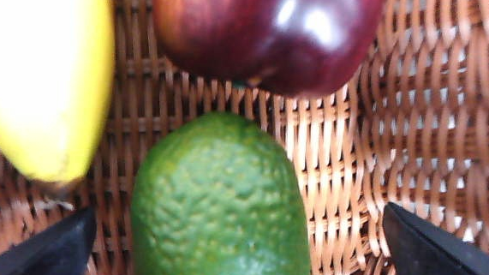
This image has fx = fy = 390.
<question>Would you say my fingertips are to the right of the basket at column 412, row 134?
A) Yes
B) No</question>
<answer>B) No</answer>
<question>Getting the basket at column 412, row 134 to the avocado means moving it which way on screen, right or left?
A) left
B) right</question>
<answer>A) left</answer>
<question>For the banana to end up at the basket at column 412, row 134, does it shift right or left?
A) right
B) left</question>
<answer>A) right</answer>
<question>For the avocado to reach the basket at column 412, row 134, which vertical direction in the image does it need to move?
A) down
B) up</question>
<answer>B) up</answer>
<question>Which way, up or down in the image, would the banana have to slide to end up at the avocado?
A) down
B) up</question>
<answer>A) down</answer>
